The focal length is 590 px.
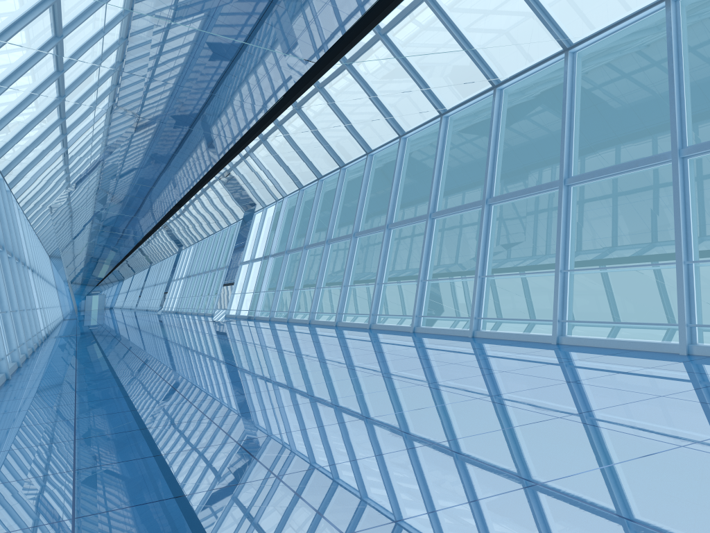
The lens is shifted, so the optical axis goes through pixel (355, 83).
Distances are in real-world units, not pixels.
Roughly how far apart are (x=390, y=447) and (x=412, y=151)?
128 feet

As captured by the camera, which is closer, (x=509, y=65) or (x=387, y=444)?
(x=387, y=444)

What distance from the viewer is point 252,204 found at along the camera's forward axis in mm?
23036

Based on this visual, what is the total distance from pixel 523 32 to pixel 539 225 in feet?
134

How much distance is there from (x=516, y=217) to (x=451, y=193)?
6370 mm

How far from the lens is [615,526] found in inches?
90.6

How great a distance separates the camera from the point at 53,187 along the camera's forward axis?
55.7 feet

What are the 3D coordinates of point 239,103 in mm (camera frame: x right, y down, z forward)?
(-1736, 306, 8826)

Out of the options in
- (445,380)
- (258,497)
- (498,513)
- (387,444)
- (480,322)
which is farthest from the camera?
(480,322)

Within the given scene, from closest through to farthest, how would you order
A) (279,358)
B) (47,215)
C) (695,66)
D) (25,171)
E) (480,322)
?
(279,358) → (480,322) → (25,171) → (47,215) → (695,66)

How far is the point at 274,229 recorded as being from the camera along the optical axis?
41154 mm

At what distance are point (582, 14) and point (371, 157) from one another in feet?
31.9

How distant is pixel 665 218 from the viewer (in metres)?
50.3

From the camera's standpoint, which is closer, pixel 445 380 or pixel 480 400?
pixel 480 400

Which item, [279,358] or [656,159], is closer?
[656,159]

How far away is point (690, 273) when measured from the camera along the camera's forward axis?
670 centimetres

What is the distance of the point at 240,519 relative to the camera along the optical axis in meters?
2.65

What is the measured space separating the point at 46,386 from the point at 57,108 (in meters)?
4.41

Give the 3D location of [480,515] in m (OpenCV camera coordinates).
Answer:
(0.54, 1.84, 2.50)

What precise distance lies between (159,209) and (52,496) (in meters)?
16.0

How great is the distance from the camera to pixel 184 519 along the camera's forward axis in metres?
2.70

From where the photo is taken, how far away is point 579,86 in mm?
52836

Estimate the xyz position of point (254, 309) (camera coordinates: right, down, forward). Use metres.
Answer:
(-6.60, 14.75, 38.39)
